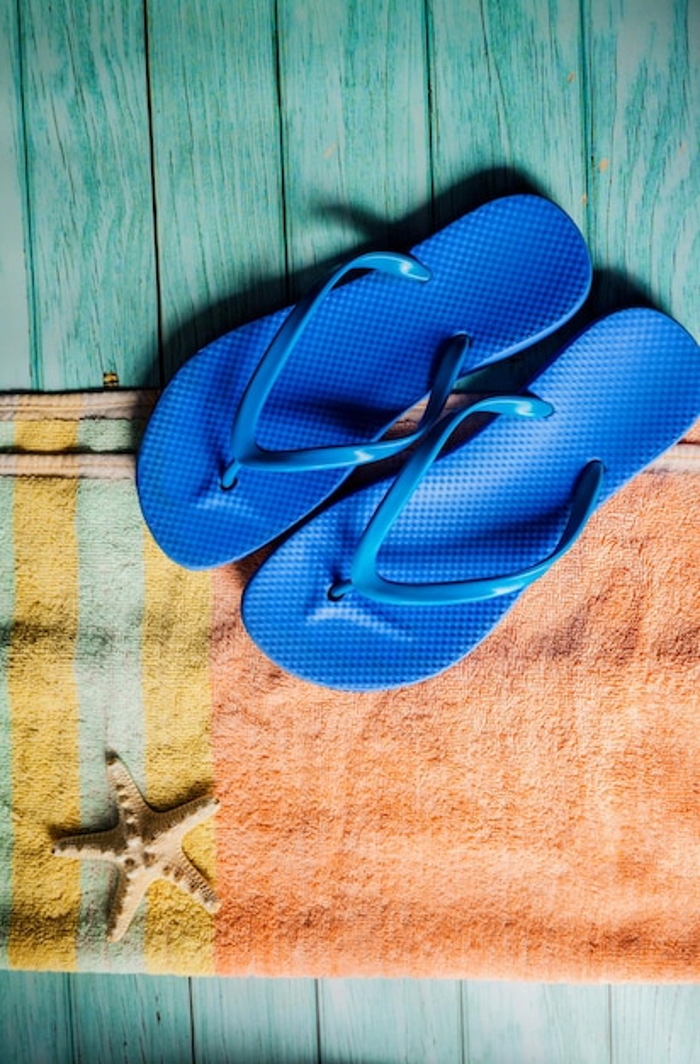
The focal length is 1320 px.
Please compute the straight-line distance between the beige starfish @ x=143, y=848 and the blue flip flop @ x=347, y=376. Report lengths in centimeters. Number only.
26.1
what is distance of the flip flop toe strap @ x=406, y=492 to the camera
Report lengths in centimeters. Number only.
62.4
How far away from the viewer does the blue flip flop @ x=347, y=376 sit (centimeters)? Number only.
66.5
